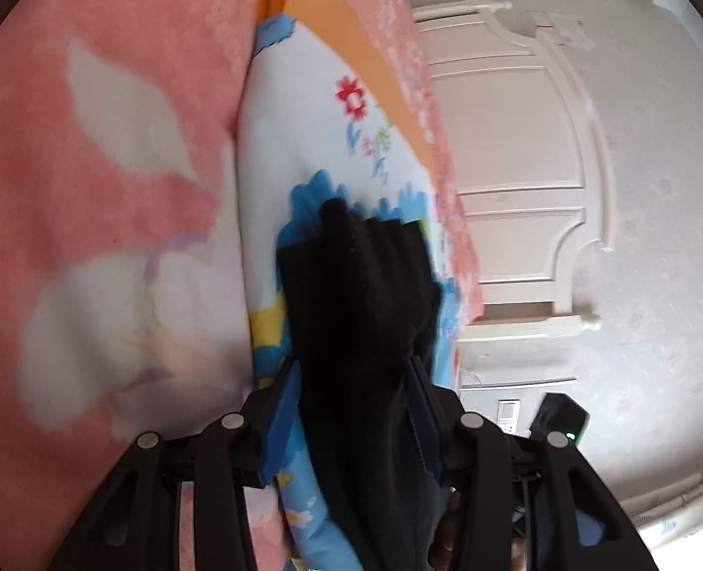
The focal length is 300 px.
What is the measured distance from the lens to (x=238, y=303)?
0.349 ft

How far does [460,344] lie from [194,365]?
108.7 centimetres

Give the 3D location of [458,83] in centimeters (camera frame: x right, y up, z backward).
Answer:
(43.1, 82.0, -94.0)

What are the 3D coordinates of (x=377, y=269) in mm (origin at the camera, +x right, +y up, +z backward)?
(13, 8, -143)

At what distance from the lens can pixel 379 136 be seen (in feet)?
0.758

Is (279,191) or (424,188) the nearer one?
(279,191)

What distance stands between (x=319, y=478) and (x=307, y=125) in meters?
0.183

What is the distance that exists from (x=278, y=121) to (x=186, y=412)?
12.6 centimetres

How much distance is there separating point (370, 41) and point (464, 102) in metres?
0.914

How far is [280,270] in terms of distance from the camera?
124mm

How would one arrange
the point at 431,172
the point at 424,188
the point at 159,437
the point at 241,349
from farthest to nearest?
the point at 431,172, the point at 424,188, the point at 241,349, the point at 159,437

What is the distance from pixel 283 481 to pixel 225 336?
7.9cm

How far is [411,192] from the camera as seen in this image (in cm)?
32.6

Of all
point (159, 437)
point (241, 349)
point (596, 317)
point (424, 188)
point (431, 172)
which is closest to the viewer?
point (159, 437)

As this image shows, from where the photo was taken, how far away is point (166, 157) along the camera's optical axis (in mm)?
71

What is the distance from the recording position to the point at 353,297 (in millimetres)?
126

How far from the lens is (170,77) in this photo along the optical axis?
6.7cm

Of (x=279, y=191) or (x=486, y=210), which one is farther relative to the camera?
(x=486, y=210)

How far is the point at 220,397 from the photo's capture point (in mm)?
94

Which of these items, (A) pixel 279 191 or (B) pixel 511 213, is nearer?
(A) pixel 279 191

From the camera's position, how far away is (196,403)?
3.26 inches

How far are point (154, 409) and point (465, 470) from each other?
8.8 cm

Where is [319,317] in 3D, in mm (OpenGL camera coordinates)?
(-14, -14, -130)
